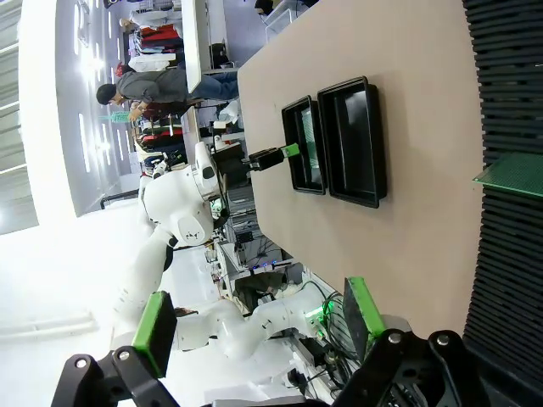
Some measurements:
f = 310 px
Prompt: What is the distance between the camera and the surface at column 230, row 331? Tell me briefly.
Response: The range from the camera to the surface at column 230, row 331 is 918 mm.

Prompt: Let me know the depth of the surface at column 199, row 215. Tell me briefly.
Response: The depth of the surface at column 199, row 215 is 618 mm.

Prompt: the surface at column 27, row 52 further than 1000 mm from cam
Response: yes

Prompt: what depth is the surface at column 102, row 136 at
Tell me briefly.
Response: The surface at column 102, row 136 is at a depth of 5061 mm.

